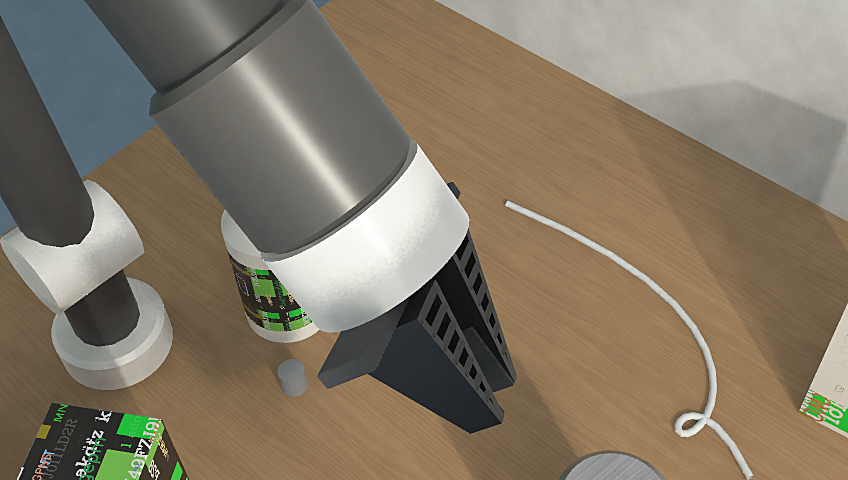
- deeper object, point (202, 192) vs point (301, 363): point (202, 192)
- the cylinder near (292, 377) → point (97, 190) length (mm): 184
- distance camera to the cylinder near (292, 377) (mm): 765
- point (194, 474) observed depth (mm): 743
